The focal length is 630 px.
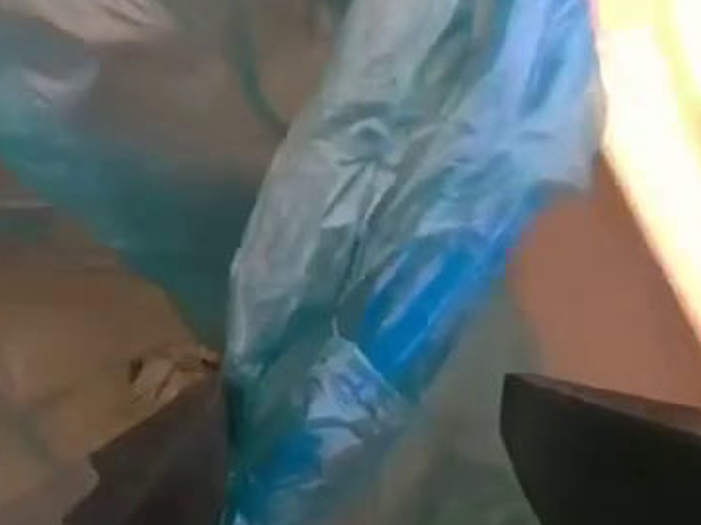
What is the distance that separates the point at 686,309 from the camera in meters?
0.31

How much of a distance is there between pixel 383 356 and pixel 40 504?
0.194 ft

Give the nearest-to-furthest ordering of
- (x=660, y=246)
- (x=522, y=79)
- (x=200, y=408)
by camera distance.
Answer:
(x=200, y=408)
(x=522, y=79)
(x=660, y=246)

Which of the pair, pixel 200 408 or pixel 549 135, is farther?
pixel 549 135

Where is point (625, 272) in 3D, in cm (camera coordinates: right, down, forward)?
(13.4, 0.5, 32.1)

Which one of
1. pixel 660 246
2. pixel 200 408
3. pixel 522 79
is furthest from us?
pixel 660 246

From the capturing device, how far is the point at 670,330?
0.31 metres

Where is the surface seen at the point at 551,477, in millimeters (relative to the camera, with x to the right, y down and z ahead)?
(27, 29, 85)

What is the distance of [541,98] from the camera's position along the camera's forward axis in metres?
0.11

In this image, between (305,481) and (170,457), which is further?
(305,481)

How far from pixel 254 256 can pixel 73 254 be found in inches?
6.98

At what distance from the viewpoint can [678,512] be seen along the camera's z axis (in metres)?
0.06

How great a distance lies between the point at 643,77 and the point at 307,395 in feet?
1.07

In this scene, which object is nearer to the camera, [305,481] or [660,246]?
[305,481]

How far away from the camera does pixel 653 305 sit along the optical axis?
0.31m

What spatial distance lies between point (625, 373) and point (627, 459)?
246 mm

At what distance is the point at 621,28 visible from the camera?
0.37 m

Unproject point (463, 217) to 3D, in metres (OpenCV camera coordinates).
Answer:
(0.019, -0.007, 0.108)

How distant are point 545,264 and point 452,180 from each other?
0.23 m

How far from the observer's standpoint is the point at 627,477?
69mm

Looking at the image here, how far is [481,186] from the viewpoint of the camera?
109mm

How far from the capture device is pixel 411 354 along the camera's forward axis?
0.355 ft
